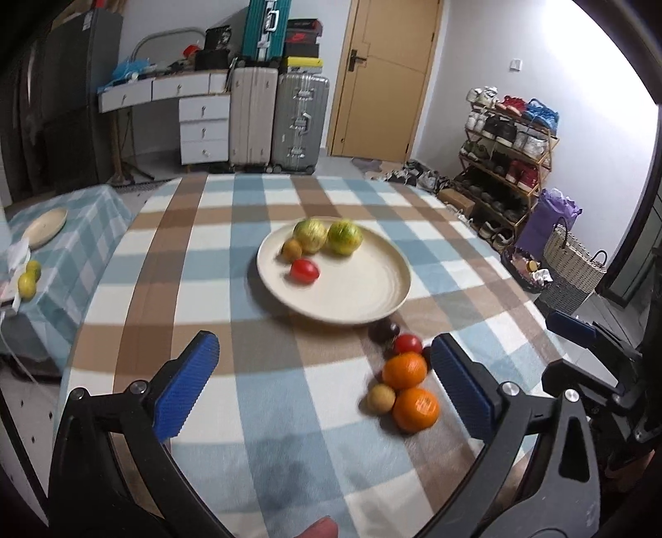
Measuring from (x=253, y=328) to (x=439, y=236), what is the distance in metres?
0.453

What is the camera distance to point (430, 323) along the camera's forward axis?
0.339 metres

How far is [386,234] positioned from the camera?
50.8cm

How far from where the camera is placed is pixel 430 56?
214.1 centimetres

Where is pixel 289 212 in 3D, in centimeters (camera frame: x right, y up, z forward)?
(-7.2, 9.8, 51.4)

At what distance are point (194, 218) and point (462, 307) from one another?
51.5 centimetres

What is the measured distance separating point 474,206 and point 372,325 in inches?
75.12

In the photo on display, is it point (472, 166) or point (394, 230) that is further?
point (472, 166)

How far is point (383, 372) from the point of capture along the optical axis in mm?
251

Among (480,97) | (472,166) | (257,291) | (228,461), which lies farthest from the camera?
(472,166)

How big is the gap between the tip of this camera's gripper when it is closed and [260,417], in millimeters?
155

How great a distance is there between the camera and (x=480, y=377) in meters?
0.069

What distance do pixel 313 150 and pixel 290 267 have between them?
176.4 centimetres

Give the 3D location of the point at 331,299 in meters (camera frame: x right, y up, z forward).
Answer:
(0.010, -0.055, 0.348)

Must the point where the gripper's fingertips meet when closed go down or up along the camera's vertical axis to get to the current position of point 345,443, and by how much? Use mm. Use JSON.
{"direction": "down", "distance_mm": 143}

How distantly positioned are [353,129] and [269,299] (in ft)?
8.924

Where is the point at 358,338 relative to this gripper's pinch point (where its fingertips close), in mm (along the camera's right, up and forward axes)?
(42, -63, 172)

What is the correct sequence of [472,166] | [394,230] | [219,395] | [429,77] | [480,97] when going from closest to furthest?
[219,395] → [394,230] → [480,97] → [472,166] → [429,77]

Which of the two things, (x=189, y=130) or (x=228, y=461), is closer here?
(x=228, y=461)

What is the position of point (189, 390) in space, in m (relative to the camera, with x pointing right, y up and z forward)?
(-0.050, -0.049, 0.076)

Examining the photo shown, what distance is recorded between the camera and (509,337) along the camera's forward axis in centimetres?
32.9

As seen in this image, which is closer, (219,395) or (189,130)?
(219,395)

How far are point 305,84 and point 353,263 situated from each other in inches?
67.93

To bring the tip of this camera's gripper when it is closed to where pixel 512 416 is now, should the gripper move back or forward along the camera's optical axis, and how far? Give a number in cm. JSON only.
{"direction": "back", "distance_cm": 8.3}

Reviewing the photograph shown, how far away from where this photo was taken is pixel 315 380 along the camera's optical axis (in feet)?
0.825

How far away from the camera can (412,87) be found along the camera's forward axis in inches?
93.72

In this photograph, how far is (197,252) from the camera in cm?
37.8
